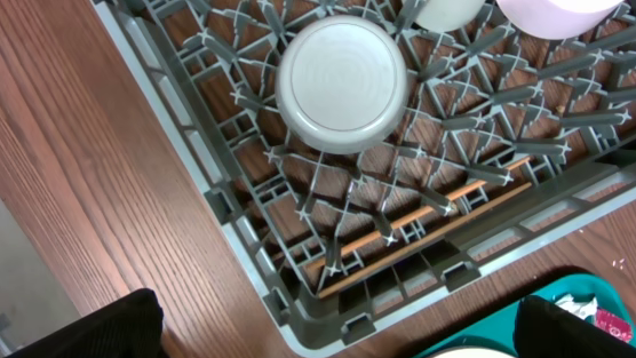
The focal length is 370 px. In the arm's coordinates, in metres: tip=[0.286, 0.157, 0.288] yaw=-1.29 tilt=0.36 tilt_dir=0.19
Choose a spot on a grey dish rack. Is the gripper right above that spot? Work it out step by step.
Grey dish rack: pixel (634, 159)
Where the gripper would land: (330, 184)
Gap right in the image ≈ 0.274 m
Gap up in the image ≈ 0.029 m
Image right, in the arm's axes = (cos(yaw), sin(yaw)) = (cos(-1.29), sin(-1.29)) = (0.277, -0.961)
Image up, in the arm's axes = (-sin(yaw), cos(yaw)) = (0.961, 0.277)
Move = gap right * image right + gap up * image up = 0.274 * (0.277, -0.961) + 0.029 * (0.961, 0.277) = (0.104, -0.255) m
New position = tip + move = (0.286, 0.157) + (0.104, -0.255) = (0.390, -0.098) m
Length of the move = sqrt(0.104^2 + (-0.255)^2) = 0.275 m
Lined up (within 0.02 m)? 0.275 >= 0.02, so no
